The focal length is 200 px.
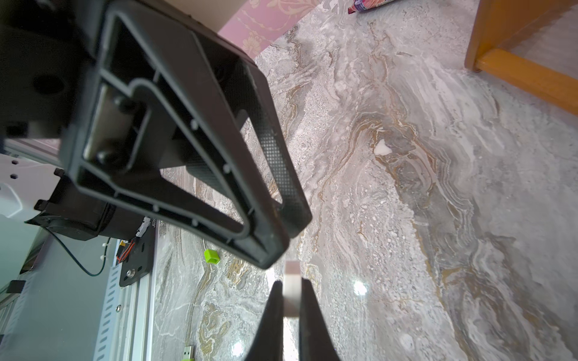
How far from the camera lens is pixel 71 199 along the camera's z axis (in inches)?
11.61

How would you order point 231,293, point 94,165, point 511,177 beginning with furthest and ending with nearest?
point 231,293 > point 511,177 > point 94,165

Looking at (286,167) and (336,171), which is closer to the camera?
(286,167)

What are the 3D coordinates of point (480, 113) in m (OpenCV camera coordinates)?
(0.199, -0.062, 0.211)

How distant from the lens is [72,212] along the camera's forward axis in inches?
11.49

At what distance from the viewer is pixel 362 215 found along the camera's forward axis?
8.79 inches

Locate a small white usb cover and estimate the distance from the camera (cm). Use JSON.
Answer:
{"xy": [290, 289], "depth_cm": 8.3}

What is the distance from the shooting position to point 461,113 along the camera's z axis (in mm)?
219

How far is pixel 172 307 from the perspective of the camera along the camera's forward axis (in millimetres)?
291

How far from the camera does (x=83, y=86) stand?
0.063 metres

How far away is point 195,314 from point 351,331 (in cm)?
20.2

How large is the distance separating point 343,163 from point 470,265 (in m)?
0.150

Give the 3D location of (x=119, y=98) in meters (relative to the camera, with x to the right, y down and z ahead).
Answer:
(-0.052, -0.023, 0.062)

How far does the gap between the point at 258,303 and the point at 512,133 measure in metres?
0.307

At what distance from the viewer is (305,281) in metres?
0.092

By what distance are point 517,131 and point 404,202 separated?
11.6 cm

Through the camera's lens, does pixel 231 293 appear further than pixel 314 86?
No

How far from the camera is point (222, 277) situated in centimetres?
27.3
